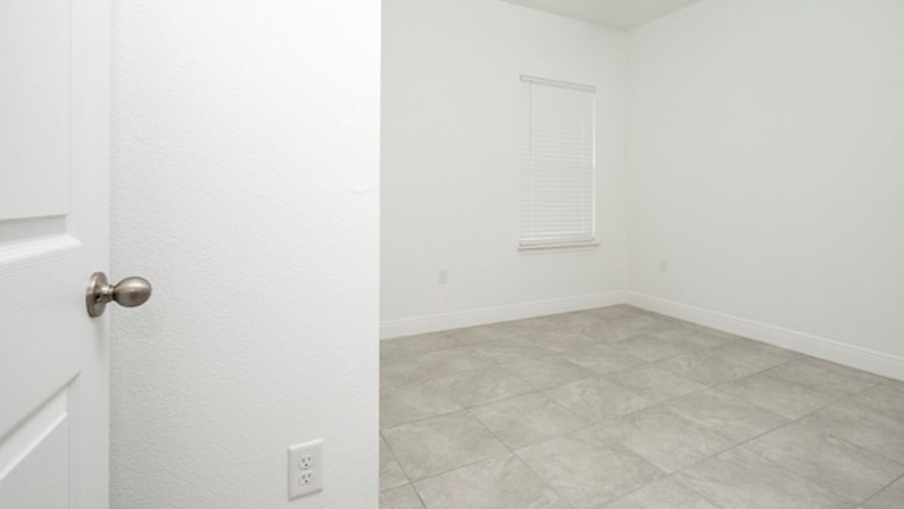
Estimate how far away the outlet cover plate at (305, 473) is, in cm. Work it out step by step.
Opposite edges: (304, 442), (304, 497)
Actual size ≈ 12.8 cm
Size in pixels = 497 − 442 = 55 px
Focal length ≈ 420 px
Distance from the camera = focal length × actual size ÷ size in pixels = 420 × 12.8 ÷ 55 = 97.7 cm
